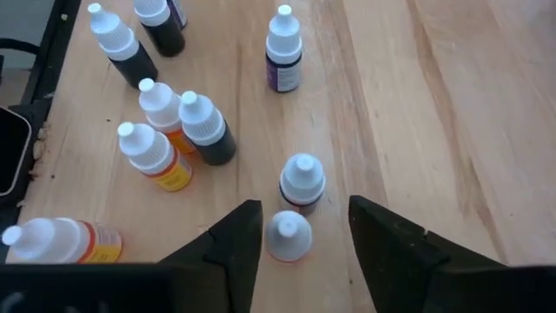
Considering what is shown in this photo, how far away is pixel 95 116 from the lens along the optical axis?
16.3 cm

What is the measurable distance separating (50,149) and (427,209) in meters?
0.202

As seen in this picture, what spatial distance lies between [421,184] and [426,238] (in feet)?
0.253

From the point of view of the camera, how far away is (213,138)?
4.85 inches

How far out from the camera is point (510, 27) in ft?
0.578

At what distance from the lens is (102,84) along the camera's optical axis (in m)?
0.171

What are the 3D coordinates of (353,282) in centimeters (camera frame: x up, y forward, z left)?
(-5.5, 12.4, -3.2)

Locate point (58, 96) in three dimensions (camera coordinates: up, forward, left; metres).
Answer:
(0.037, 0.169, 0.134)

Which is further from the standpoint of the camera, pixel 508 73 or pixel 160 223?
pixel 508 73

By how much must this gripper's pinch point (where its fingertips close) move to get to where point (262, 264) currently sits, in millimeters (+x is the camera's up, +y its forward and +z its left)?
(-30, 19, 18)

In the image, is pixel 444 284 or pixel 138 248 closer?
pixel 444 284

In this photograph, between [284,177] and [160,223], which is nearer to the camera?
[284,177]

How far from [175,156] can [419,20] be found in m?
0.173

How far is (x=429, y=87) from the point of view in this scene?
16.1 cm

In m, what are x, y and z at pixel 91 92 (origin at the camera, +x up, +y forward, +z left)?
(0.040, 0.169, 0.114)

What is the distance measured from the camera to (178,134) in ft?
0.418

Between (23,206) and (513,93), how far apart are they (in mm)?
271

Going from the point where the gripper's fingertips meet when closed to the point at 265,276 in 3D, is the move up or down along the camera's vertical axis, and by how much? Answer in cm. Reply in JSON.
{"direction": "down", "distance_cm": 3.4}

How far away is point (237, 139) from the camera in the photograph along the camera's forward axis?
15.3cm

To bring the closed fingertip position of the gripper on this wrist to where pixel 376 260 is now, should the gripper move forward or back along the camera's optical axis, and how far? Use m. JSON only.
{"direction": "back", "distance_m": 0.026}

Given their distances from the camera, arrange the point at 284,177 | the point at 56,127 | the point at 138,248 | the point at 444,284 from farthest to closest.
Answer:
the point at 56,127, the point at 138,248, the point at 284,177, the point at 444,284

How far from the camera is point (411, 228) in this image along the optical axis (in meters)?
0.077

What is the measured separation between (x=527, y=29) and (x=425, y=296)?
201 mm

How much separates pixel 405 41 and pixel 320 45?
5.3cm

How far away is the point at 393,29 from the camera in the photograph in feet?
0.589

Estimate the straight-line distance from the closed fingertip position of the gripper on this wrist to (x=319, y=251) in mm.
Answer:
33

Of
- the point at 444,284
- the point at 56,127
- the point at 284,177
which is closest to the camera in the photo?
the point at 444,284
